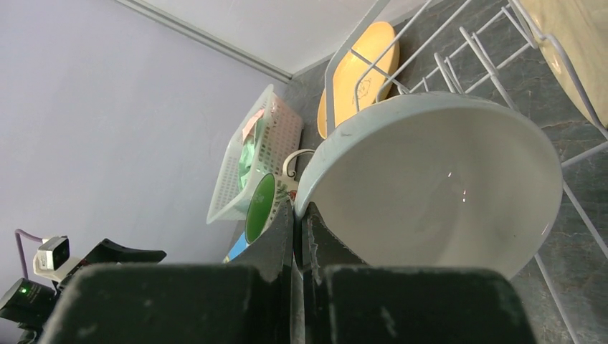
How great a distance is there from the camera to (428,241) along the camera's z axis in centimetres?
17.9

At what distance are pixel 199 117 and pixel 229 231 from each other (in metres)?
0.376

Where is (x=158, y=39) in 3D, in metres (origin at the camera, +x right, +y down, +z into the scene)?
(-0.416, -0.385, 0.887)

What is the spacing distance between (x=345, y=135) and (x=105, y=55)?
96.3cm

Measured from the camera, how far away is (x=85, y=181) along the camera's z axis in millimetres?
860

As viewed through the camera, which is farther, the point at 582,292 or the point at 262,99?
the point at 262,99

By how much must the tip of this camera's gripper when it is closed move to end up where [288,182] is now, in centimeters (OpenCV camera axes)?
(-1.7, -0.4, 26.3)

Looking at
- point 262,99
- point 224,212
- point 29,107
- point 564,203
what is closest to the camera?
point 564,203

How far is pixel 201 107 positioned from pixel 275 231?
0.926m

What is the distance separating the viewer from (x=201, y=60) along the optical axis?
93.5 cm

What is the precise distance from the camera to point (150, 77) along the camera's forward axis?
89.2 centimetres

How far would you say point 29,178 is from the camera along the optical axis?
814 millimetres

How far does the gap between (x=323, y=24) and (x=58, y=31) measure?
70.3 centimetres

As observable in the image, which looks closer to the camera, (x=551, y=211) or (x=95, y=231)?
(x=551, y=211)

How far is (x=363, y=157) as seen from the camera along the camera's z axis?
15.4 centimetres

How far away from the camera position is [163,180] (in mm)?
934

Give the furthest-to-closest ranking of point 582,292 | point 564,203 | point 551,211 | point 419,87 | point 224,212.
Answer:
1. point 224,212
2. point 419,87
3. point 564,203
4. point 582,292
5. point 551,211

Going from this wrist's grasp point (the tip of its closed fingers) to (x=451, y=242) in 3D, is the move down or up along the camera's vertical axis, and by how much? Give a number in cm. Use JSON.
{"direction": "down", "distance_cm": 2.3}

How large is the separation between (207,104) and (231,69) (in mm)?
134

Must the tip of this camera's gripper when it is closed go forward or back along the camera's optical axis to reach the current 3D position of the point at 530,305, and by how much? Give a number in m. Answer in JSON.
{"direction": "forward", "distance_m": 0.051}

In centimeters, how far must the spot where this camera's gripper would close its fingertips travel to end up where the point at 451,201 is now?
8.8

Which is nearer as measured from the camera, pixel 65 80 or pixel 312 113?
pixel 312 113

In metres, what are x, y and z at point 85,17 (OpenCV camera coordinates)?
(-0.579, -0.416, 0.820)

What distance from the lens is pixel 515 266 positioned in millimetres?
154

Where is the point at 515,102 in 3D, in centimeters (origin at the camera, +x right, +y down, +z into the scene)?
(18.0, -6.0, 25.9)

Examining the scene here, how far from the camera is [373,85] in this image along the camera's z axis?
1.534 feet

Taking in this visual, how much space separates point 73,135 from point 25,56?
21.9 cm
